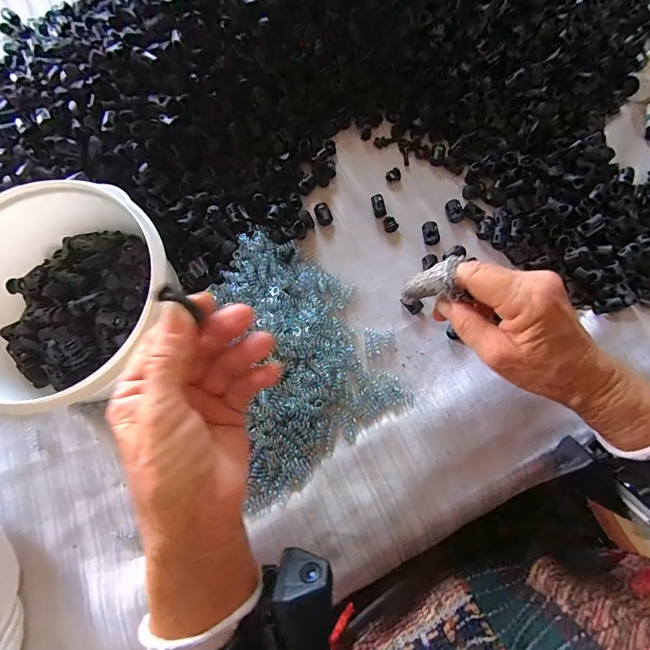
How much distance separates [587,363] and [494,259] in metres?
0.149

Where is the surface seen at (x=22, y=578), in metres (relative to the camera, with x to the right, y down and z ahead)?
(-0.223, 0.186, 0.284)

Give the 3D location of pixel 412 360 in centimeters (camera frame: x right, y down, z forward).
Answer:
(7.5, 3.0, 33.0)

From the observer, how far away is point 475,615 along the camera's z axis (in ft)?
0.857

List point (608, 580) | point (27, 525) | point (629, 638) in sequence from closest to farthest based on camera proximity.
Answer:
1. point (629, 638)
2. point (608, 580)
3. point (27, 525)

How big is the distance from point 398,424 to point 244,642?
0.554 feet

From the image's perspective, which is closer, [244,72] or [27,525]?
[27,525]

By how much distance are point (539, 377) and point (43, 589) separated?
380 mm

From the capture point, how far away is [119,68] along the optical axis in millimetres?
316

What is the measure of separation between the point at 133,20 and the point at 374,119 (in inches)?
9.00

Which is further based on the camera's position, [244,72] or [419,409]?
[244,72]

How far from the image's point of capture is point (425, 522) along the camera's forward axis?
29.1cm

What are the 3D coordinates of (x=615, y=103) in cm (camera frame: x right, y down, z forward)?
(29.1, -22.2, 38.7)

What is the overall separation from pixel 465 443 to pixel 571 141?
294 millimetres

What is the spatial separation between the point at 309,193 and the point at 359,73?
132mm

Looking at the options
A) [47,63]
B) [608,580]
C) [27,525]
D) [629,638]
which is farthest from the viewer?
[47,63]

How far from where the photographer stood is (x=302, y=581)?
8.08 inches

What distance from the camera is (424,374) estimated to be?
0.325 metres

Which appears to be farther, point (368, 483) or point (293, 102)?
point (293, 102)

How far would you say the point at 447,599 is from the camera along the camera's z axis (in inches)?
11.17

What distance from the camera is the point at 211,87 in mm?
337

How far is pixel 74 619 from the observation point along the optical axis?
10.93 inches

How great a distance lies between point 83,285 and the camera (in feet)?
0.976
